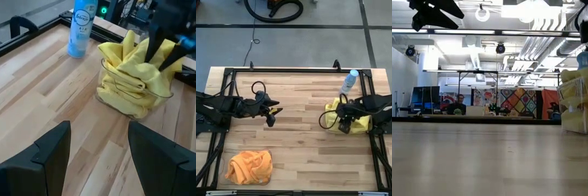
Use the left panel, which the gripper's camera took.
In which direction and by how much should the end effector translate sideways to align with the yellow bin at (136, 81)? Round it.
Right by 10 cm.

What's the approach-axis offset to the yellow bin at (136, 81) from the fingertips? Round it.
26 cm.

